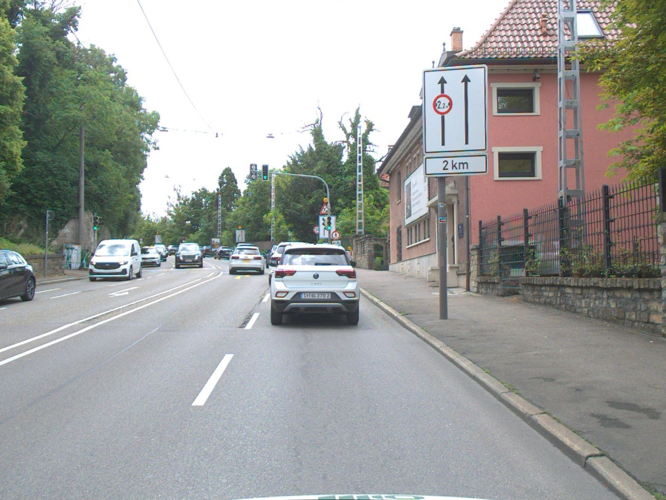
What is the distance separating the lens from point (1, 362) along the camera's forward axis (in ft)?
29.2

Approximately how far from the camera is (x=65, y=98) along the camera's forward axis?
4450 centimetres

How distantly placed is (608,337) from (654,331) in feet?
2.70

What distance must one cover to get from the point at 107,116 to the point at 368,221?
20.4 meters

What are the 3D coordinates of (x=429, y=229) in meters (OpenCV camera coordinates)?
(3.93, -0.79, 27.42)

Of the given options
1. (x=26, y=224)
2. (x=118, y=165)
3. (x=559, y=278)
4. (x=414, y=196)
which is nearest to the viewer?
(x=559, y=278)

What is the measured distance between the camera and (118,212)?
4591 cm

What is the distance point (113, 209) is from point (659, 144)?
41647mm

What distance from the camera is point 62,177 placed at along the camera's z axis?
39765 millimetres

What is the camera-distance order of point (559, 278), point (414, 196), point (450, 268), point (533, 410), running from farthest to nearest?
point (414, 196)
point (450, 268)
point (559, 278)
point (533, 410)

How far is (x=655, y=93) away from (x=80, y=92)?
4265cm

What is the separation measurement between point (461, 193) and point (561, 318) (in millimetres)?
9942

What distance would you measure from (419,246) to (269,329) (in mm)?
17679

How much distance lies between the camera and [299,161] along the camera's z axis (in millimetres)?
57262

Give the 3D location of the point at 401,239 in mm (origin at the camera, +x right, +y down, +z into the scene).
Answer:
(3581, -509, 35332)

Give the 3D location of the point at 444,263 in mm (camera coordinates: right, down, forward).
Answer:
(4112, 477, 24740)

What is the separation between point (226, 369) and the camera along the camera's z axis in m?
8.34

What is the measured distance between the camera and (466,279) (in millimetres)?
21142

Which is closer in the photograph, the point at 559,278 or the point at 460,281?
the point at 559,278

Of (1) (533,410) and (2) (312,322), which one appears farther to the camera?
(2) (312,322)

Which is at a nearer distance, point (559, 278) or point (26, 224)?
point (559, 278)

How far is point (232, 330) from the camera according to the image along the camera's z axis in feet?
40.5

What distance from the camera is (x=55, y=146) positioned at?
42.3 metres
